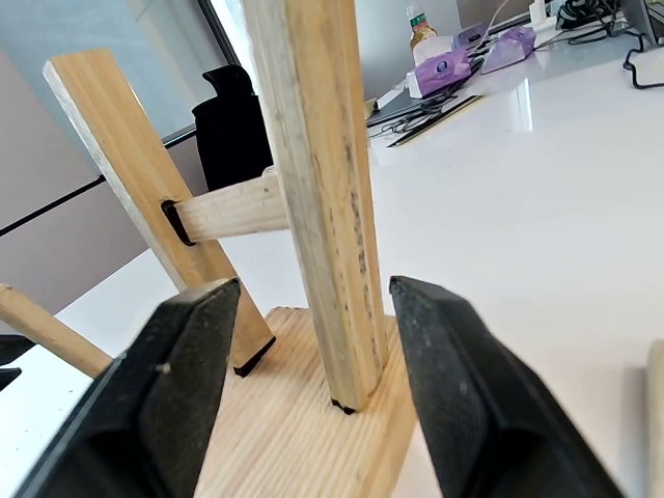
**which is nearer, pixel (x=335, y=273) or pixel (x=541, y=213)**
pixel (x=335, y=273)

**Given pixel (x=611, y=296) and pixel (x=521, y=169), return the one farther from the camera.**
pixel (x=521, y=169)

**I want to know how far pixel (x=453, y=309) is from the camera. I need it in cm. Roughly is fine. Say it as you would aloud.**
seven centimetres

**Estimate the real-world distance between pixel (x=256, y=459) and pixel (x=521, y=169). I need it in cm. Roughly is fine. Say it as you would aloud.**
thirty-four centimetres

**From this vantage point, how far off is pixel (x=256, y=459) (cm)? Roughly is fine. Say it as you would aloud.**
sixteen centimetres

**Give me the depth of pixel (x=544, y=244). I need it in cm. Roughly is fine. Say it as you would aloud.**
twenty-two centimetres

